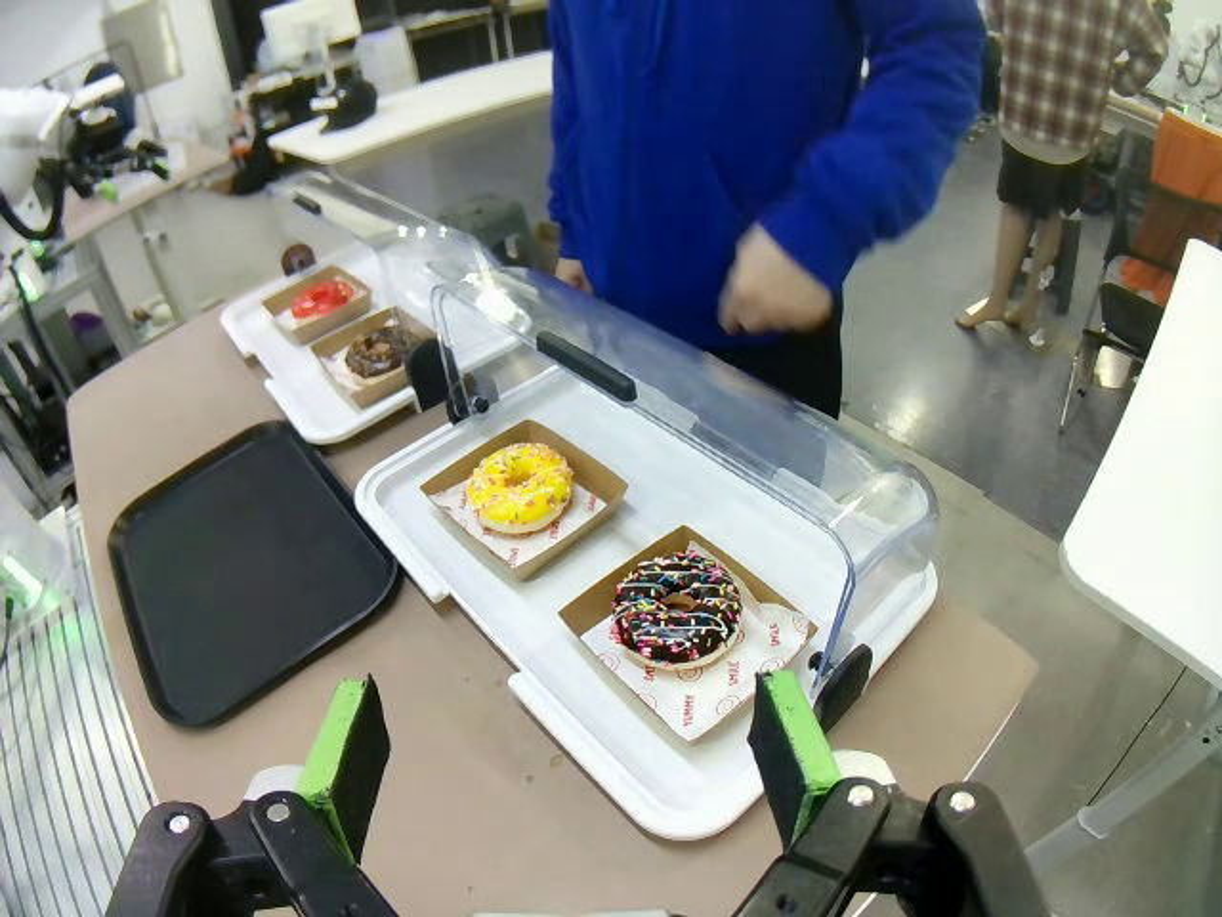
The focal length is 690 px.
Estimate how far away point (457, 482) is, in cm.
62.7
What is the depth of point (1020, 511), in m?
1.616
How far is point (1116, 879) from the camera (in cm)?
89.4
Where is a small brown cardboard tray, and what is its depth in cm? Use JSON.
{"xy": [592, 476], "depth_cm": 60.2}
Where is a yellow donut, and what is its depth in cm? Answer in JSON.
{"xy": [520, 488], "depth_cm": 58.2}
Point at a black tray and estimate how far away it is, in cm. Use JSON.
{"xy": [249, 562], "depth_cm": 59.7}
